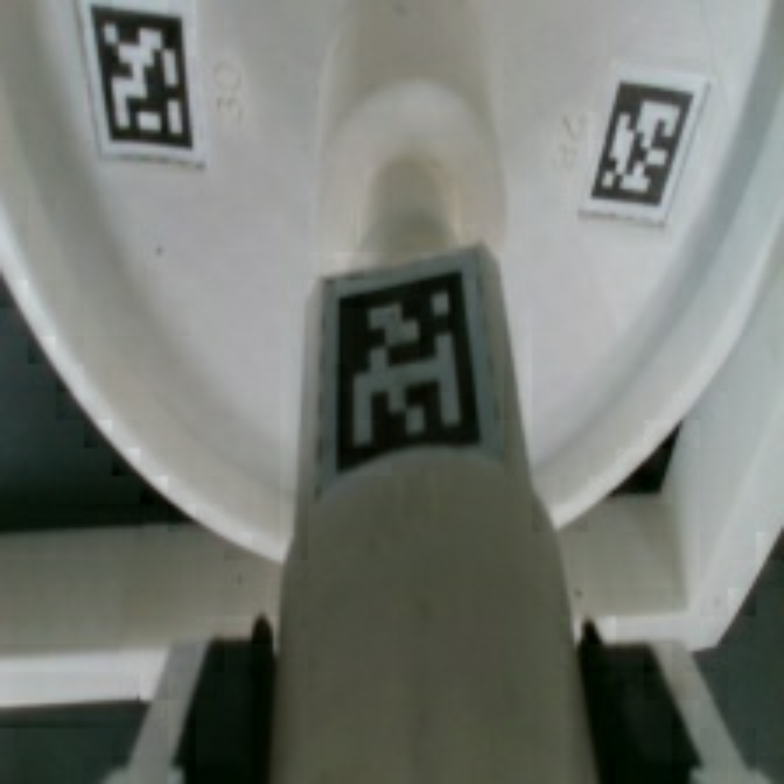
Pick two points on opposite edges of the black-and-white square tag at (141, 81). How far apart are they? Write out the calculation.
Real span ≈ 2.4 cm
Opposite edges: (94, 86), (195, 77)
Span in the image = √((195 - 94)² + (86 - 77)²) = 101 px
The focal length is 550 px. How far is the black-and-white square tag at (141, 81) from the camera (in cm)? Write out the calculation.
Distance = focal length × real span / span in the image = 550 × 2.4 / 101 = 13.1 cm
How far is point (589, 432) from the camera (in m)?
0.188
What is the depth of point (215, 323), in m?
0.164
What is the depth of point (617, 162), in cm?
14.8
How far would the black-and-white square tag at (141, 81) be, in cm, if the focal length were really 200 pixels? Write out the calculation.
Distance = focal length × real span / span in the image = 200 × 2.4 / 101 = 4.8 cm
